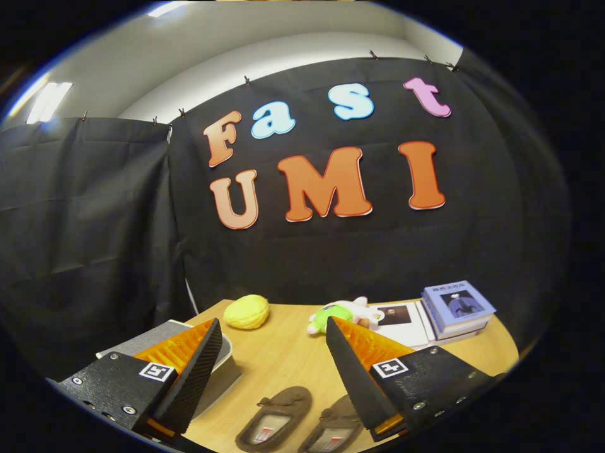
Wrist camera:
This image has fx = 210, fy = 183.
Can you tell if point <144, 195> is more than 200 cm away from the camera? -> Nope.
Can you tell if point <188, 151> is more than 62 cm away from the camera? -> Yep.
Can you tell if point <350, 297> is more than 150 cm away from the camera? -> Nope.
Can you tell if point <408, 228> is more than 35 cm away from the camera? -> Yep.
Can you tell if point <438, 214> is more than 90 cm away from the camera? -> Nope.
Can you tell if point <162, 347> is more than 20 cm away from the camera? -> Nope.
